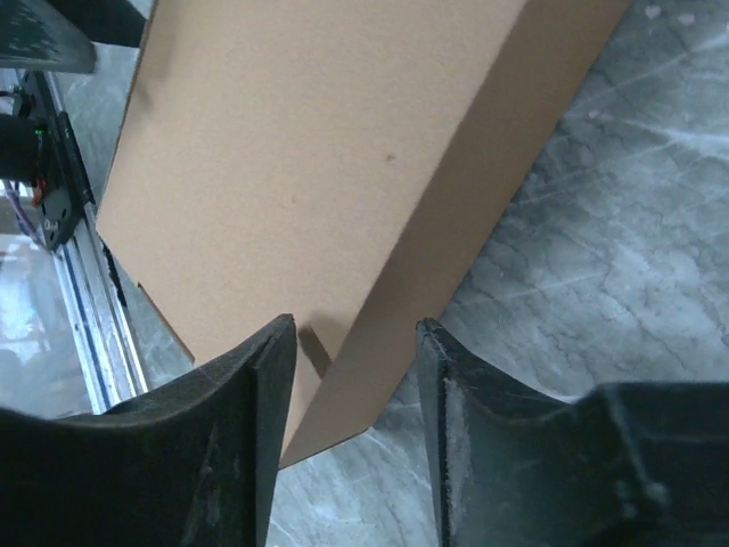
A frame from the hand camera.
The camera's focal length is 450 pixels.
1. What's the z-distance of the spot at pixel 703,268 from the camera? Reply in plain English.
Depth: 0.139 meters.
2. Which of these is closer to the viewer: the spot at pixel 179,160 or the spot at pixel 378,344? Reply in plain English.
the spot at pixel 378,344
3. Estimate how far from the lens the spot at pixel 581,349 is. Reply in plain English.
Close to 0.160 meters.
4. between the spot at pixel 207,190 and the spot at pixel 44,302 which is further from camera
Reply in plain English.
The spot at pixel 44,302 is more distant.
